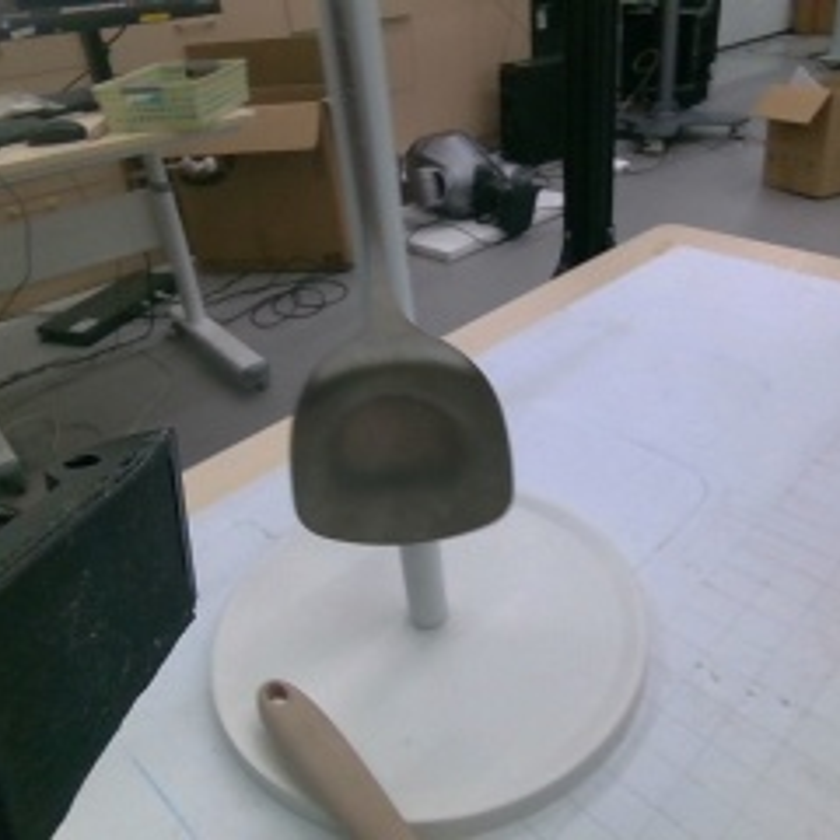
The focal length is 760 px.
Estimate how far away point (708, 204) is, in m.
2.816
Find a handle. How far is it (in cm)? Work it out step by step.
Position in the image: (330, 768)
Edge pixels: (305, 787), (351, 750)
Span in the image = √((351 - 305)² + (787 - 750)²) = 59 px
Actual span ≈ 2.1 cm
Distance from the camera = focal length · actual span / span in the image = 760 · 2.1 / 59 = 27.1 cm
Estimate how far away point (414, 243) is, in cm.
255.4
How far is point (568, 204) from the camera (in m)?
1.611
